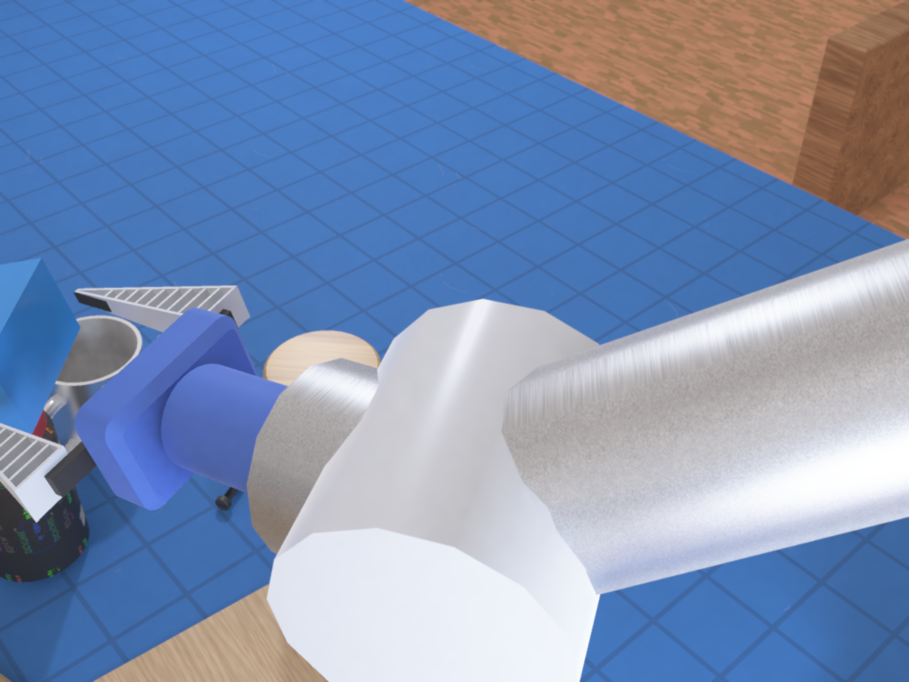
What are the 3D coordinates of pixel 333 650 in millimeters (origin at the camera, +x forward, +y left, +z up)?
(355, 41, -105)

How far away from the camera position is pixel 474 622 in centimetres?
32.0

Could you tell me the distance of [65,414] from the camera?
0.748 metres

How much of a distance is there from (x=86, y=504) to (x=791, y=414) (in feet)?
1.922

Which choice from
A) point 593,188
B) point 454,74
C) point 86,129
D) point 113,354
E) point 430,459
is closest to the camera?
point 430,459

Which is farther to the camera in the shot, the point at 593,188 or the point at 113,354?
the point at 593,188

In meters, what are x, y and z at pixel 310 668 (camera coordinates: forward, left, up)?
(0.645, 0.089, -0.203)

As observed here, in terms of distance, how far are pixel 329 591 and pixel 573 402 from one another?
9.8cm

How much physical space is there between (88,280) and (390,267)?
27.6cm

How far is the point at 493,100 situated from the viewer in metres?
1.221

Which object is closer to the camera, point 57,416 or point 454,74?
point 57,416

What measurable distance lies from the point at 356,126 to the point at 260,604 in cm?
64.1

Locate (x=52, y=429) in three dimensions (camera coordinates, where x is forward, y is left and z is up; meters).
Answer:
(0.657, 0.253, -0.056)

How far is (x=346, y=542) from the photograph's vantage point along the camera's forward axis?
0.314 meters

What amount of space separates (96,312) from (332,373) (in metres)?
0.592

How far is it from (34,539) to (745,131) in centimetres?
257.1

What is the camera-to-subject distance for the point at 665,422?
31.1 cm

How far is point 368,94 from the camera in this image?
1.232 m

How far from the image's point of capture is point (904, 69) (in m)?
2.332

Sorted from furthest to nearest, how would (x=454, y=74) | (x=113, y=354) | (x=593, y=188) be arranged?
(x=454, y=74) → (x=593, y=188) → (x=113, y=354)

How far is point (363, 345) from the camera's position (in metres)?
0.675

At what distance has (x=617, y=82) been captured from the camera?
3121 millimetres

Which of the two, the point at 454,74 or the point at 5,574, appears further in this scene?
the point at 454,74
